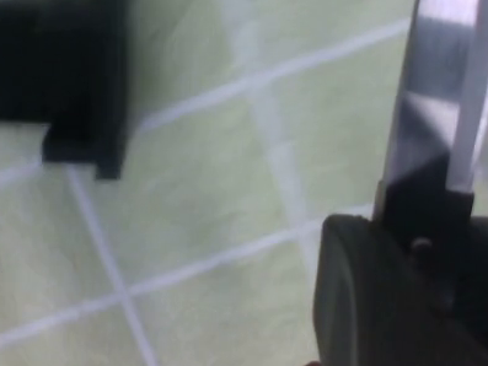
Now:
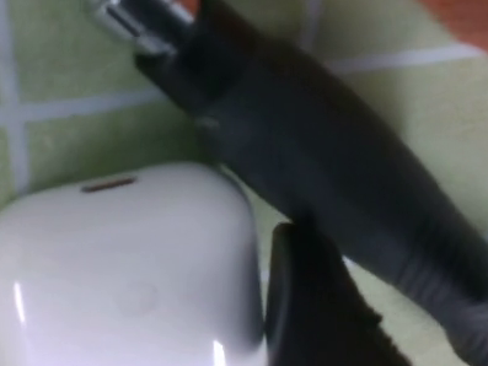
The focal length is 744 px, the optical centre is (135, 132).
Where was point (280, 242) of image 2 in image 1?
on the gripper
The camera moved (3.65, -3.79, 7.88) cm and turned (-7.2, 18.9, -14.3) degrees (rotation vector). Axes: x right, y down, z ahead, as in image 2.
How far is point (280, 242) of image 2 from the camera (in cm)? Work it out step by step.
Same point in image 1: it moves with the camera, so can't triangulate
Depth ≈ 10.6 cm
